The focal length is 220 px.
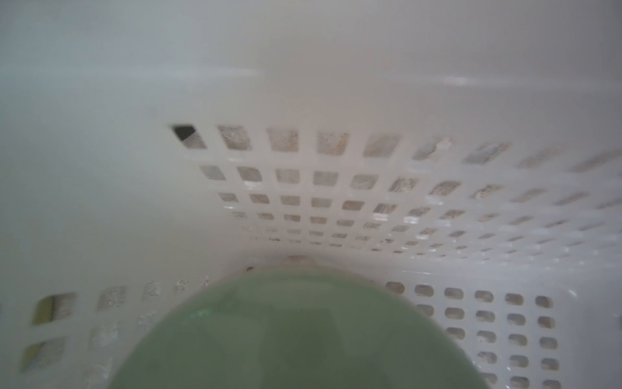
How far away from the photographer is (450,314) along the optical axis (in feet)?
0.34

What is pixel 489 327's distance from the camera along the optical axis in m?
0.10

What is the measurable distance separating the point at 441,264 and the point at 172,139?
10.8cm

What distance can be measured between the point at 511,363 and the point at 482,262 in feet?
0.17

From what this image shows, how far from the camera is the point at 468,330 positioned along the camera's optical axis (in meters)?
0.10

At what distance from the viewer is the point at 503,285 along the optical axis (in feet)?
0.31

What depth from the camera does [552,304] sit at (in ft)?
0.37

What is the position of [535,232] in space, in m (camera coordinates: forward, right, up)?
(0.066, 0.070, -0.009)

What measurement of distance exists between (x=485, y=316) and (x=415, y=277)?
1.57 inches

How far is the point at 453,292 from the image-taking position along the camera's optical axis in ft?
0.32

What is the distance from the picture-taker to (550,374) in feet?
0.34

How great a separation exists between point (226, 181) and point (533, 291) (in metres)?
0.13

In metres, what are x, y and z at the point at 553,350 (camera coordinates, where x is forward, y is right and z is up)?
(0.104, 0.120, -0.067)

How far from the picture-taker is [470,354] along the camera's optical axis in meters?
0.10

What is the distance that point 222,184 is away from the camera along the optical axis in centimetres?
5.8

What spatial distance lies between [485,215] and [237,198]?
71 mm

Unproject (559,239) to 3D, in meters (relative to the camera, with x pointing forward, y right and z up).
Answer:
(0.069, 0.081, -0.012)

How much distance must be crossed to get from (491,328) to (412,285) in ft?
0.14
